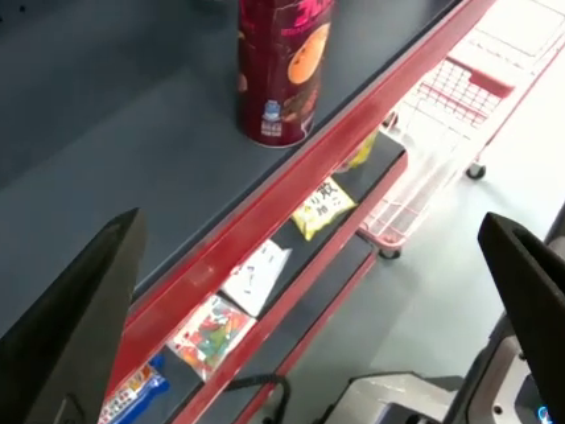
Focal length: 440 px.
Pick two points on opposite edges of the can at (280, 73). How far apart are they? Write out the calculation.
True size ≈ 6.1 cm
Edges: (239, 73), (320, 73)
Size in the image = 320 − 239 = 81 px
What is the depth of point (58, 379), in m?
0.078
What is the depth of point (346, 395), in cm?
100.1
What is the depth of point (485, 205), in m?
1.595
